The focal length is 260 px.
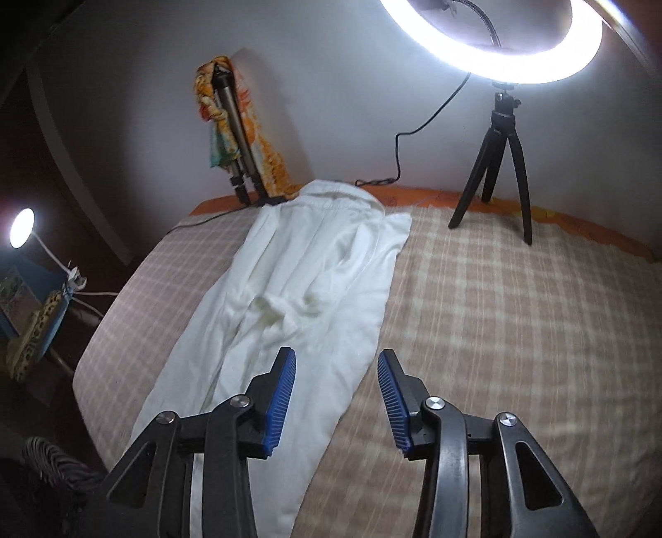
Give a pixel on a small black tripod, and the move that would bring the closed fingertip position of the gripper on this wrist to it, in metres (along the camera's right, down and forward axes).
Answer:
(503,123), offset (0.201, -0.227, 0.071)

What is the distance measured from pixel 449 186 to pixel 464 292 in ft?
0.72

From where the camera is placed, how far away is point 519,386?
0.18 meters

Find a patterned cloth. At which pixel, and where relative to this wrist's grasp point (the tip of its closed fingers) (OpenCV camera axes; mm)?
[231,141], offset (-183, -306, 264)

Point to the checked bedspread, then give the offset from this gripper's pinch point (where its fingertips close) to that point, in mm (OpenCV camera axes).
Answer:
[516, 323], offset (201, 3, 93)

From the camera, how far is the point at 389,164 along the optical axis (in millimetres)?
401

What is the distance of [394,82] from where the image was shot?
0.28m

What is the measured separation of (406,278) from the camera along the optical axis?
29.4 cm

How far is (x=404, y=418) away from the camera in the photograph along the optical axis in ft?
0.23

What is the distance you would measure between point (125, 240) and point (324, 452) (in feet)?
5.73

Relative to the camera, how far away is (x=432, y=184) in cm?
39.4

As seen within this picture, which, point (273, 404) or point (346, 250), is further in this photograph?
point (346, 250)

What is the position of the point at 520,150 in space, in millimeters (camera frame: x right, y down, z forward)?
(225, -161, 206)

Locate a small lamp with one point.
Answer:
(22,228)

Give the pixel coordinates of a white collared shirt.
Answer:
[314,290]

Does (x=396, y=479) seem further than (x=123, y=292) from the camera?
No

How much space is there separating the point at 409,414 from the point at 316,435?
0.526 feet

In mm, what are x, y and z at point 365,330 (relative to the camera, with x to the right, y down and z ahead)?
(37, 45, 260)

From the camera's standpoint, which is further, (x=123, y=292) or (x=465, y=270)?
(x=123, y=292)

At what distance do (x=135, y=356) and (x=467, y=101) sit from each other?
64.8cm

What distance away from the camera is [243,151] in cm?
41.3

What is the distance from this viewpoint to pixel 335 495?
15.7 cm
